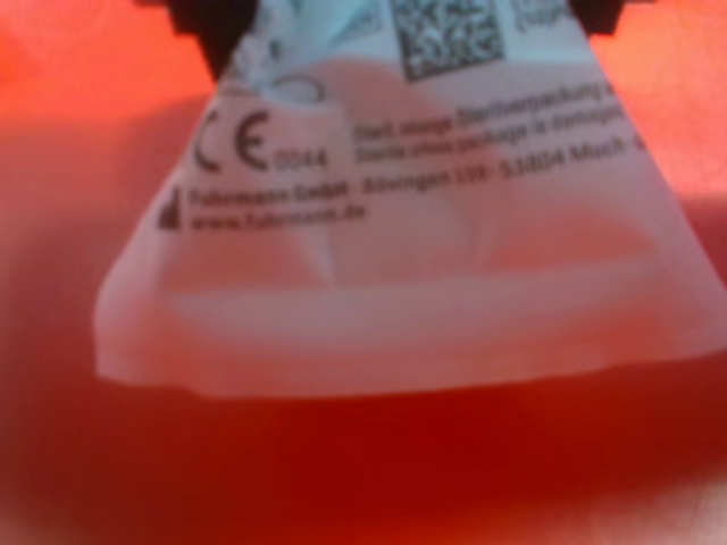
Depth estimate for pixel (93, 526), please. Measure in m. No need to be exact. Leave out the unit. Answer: 0.08
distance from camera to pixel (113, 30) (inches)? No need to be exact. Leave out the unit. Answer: 5
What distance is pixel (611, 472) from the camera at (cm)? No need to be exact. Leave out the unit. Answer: 9
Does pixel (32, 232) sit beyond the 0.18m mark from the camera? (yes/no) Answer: no
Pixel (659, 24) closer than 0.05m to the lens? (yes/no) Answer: no
